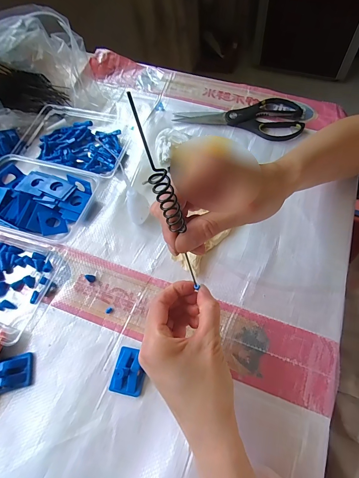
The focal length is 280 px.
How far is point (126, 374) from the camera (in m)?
0.298
